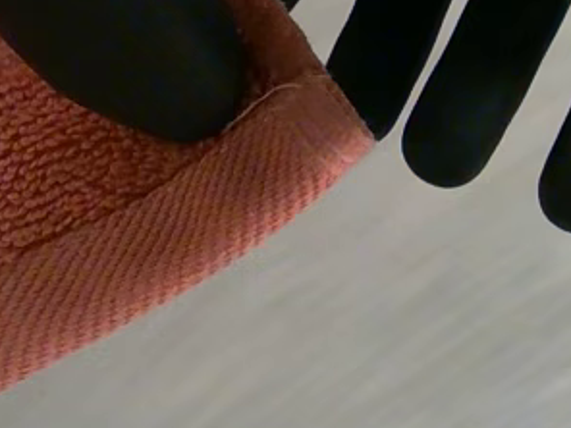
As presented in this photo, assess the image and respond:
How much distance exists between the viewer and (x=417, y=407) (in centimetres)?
60.4

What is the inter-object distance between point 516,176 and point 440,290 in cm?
10.5

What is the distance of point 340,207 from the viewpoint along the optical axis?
0.577 meters

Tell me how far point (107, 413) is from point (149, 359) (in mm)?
57

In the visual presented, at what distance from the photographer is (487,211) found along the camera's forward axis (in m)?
0.571

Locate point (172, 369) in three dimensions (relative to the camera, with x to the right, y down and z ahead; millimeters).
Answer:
(-86, 121, 602)

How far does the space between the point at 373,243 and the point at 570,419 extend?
219mm

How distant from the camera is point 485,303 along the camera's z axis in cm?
58.6

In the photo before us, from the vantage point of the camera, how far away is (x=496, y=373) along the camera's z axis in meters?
0.596

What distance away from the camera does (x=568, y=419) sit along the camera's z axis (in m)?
0.600

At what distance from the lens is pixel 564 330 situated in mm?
588

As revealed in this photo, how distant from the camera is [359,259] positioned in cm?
58.2

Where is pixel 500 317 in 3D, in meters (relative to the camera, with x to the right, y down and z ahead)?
(0.170, 0.081, 0.587)

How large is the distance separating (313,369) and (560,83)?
11.40 inches

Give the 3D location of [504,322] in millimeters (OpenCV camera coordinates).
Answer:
(173, 86, 588)

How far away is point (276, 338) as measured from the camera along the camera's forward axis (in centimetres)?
59.5
